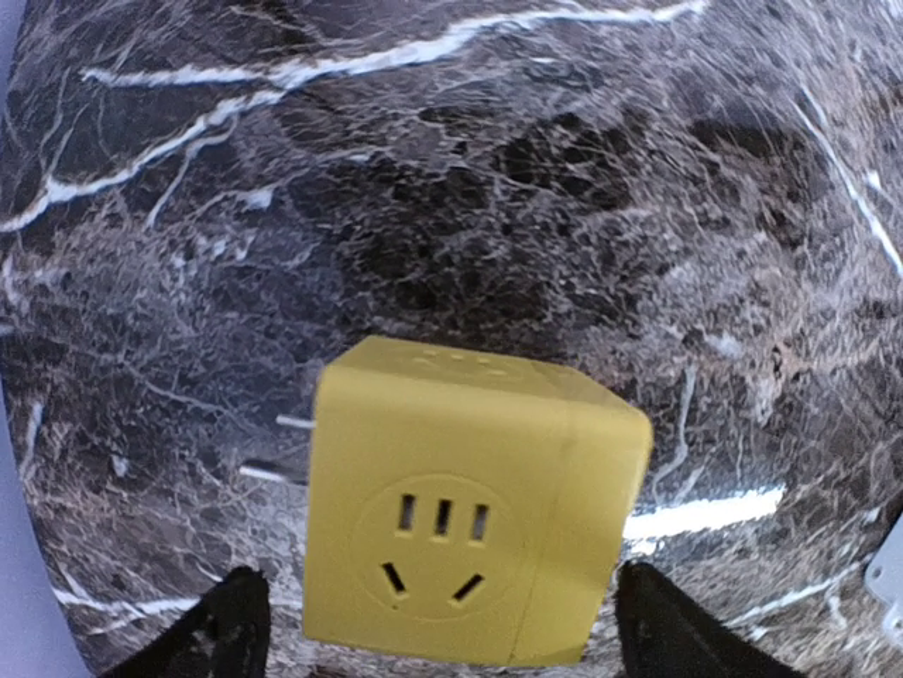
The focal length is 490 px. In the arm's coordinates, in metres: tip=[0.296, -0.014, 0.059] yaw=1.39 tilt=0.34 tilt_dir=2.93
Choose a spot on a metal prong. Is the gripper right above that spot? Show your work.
Metal prong: at (271, 472)
Going straight down, the gripper lands at: (451, 597)
Error right in the image: about -0.055 m
Error up in the image: about 0.010 m
Image right, in the arm's axes = (cos(yaw), sin(yaw)) = (cos(1.39), sin(1.39)) = (0.180, 0.984)
Image up, in the arm's axes = (-sin(yaw), cos(yaw)) = (-0.984, 0.180)
Move = error right * image right + error up * image up = -0.055 * (0.180, 0.984) + 0.010 * (-0.984, 0.180) = (-0.020, -0.052) m
New position = tip + move = (0.296, -0.014) + (-0.020, -0.052) = (0.276, -0.066) m
Distance to move = sqrt((-0.020)^2 + (-0.052)^2) = 0.056 m
Lined up (within 0.02 m)? 0.056 >= 0.02, so no
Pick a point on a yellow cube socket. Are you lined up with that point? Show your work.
Yellow cube socket: at (477, 476)
Going straight down, the gripper lands at: (451, 597)
Error right in the image: about 0.004 m
Error up in the image: about 0.032 m
Image right, in the arm's axes = (cos(yaw), sin(yaw)) = (cos(1.39), sin(1.39)) = (0.180, 0.984)
Image up, in the arm's axes = (-sin(yaw), cos(yaw)) = (-0.984, 0.180)
Move = error right * image right + error up * image up = 0.004 * (0.180, 0.984) + 0.032 * (-0.984, 0.180) = (-0.031, 0.010) m
New position = tip + move = (0.296, -0.014) + (-0.031, 0.010) = (0.265, -0.004) m
Distance to move = sqrt((-0.031)^2 + 0.010^2) = 0.033 m
Lined up (within 0.02 m)? 0.033 >= 0.02, so no
